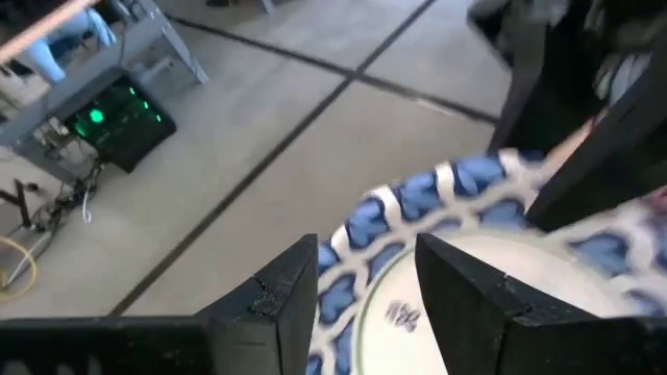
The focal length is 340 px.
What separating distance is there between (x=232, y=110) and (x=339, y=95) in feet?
2.424

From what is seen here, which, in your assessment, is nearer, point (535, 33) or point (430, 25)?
point (535, 33)

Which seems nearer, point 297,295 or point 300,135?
point 297,295

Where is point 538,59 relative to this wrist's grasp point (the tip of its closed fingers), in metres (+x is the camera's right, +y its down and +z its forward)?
(0.074, -0.073, 0.029)

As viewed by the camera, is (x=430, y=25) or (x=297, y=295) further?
(x=430, y=25)

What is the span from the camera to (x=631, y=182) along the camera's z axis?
0.338ft

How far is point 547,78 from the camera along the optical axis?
5.38 inches

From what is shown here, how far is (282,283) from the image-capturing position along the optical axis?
71mm

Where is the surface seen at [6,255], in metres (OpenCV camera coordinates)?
(-1.998, 0.393, 2.026)

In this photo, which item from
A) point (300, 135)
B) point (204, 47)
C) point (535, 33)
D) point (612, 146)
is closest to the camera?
point (612, 146)

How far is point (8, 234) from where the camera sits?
2.100 metres

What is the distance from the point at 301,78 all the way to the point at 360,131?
0.701 meters

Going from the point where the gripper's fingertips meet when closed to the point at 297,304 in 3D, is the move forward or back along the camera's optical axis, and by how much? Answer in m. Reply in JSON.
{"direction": "back", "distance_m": 0.037}

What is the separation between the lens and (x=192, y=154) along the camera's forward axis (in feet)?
6.774

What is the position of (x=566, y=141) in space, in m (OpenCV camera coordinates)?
(0.098, -0.021, 0.142)

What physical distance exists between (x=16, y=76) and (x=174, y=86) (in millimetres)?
938

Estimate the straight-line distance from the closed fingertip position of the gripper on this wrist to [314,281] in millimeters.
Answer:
25

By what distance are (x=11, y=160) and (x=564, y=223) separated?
3420 mm

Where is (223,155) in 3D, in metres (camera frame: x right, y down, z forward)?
(-0.655, -0.204, 1.957)

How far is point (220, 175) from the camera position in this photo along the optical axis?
185.8cm

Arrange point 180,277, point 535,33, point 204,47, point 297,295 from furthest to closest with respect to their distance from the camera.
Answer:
point 204,47 > point 180,277 > point 535,33 > point 297,295

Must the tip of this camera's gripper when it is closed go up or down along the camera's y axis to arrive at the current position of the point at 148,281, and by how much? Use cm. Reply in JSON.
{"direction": "down", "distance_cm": 41.1}

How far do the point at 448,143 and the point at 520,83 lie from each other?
1416mm

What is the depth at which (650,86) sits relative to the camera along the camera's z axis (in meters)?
0.099

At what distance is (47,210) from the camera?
83.20 inches

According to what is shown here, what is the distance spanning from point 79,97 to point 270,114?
107.9 centimetres

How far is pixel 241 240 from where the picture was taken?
60.85 inches
